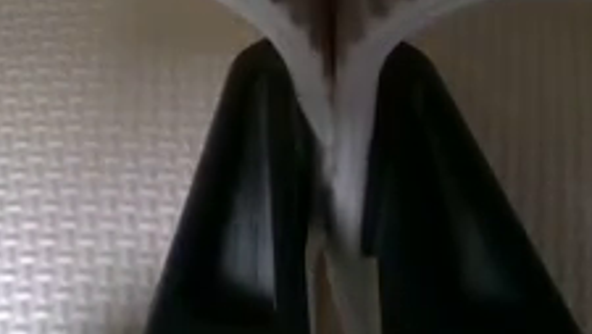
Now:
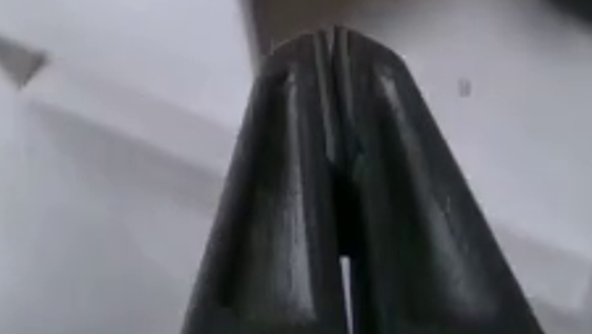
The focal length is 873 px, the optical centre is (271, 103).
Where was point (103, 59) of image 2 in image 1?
out of view
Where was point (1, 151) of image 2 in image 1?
out of view
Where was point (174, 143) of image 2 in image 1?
out of view
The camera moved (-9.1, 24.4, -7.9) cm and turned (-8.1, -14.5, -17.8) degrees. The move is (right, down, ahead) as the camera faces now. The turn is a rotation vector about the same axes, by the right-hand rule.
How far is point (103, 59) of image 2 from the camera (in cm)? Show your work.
Match in image 1: out of view, so can't triangulate
Estimated depth ≈ 66.0 cm
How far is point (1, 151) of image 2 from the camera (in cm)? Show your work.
Match in image 1: out of view, so can't triangulate
Estimated depth ≈ 85.2 cm
